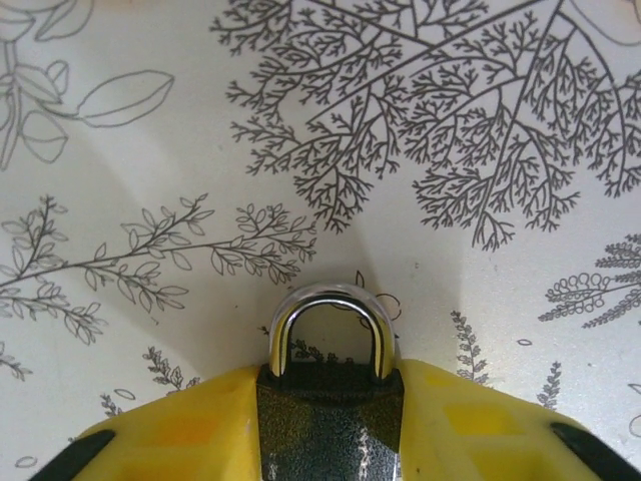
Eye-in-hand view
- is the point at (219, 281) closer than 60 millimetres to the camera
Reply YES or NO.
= NO
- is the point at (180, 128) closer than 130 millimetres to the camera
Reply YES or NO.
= YES
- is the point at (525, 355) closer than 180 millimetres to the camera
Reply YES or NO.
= YES
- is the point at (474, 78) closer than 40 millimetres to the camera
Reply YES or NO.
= NO
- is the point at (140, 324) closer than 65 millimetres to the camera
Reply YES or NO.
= NO
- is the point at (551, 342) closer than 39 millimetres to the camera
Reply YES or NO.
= NO
